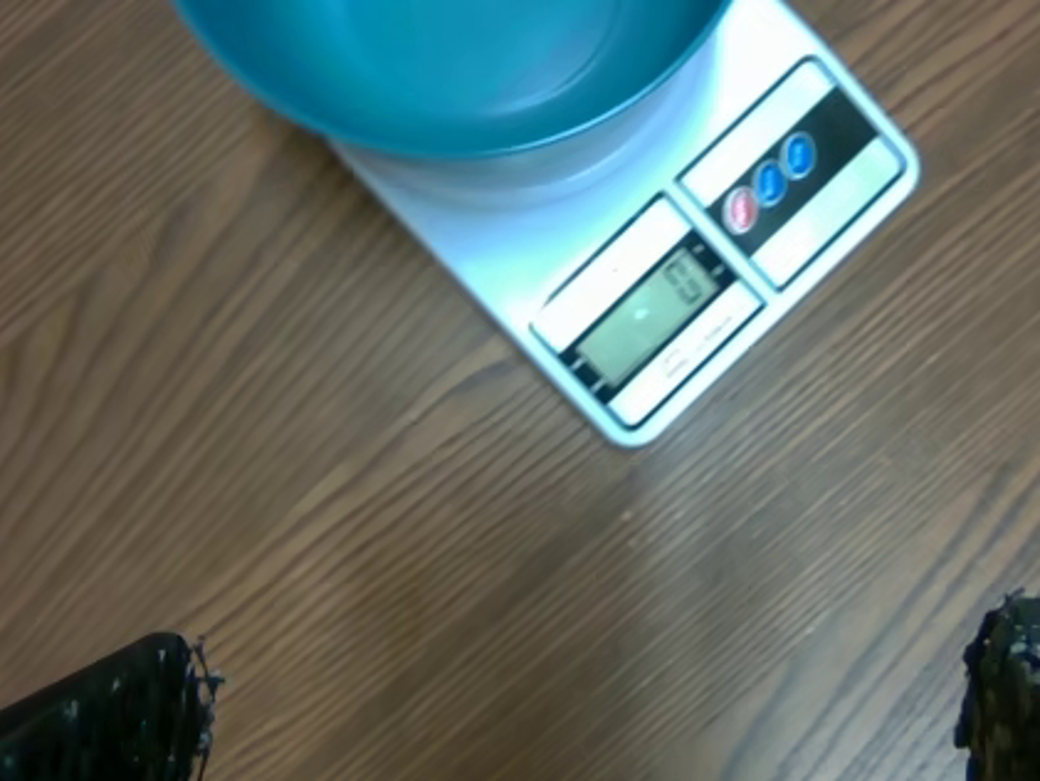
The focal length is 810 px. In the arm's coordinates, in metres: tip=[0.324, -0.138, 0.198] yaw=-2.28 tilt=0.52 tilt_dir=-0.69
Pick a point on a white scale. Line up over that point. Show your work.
White scale: at (636, 238)
Where the gripper would land: (597, 525)
Gap right in the picture ≈ 0.013 m
Gap up in the picture ≈ 0.102 m
Picture right, in the arm's axes = (cos(yaw), sin(yaw)) = (cos(-2.28), sin(-2.28)) = (-0.651, -0.759)
Picture up, in the arm's axes = (-sin(yaw), cos(yaw)) = (0.759, -0.651)
Move = gap right · picture right + gap up · picture up = 0.013 · (-0.651, -0.759) + 0.102 · (0.759, -0.651) = (0.069, -0.076) m
Target = tip + move = (0.324, -0.138) + (0.069, -0.076) = (0.393, -0.214) m
Length of the move = √(0.069² + (-0.076)²) = 0.103 m
Lined up before the move (within 0.02 m)? 0.103 ≥ 0.02, so no
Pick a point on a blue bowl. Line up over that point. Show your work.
Blue bowl: at (433, 53)
Where the gripper would land: (597, 525)
Gap right in the picture ≈ -0.056 m
Gap up in the picture ≈ 0.160 m
Picture right, in the arm's axes = (cos(yaw), sin(yaw)) = (cos(-2.28), sin(-2.28)) = (-0.651, -0.759)
Picture up, in the arm's axes = (-sin(yaw), cos(yaw)) = (0.759, -0.651)
Move = gap right · picture right + gap up · picture up = -0.056 · (-0.651, -0.759) + 0.160 · (0.759, -0.651) = (0.158, -0.062) m
Target = tip + move = (0.324, -0.138) + (0.158, -0.062) = (0.482, -0.200) m
Length of the move = √(0.158² + (-0.062)²) = 0.170 m
Lined up before the move (within 0.02 m)? 0.170 ≥ 0.02, so no
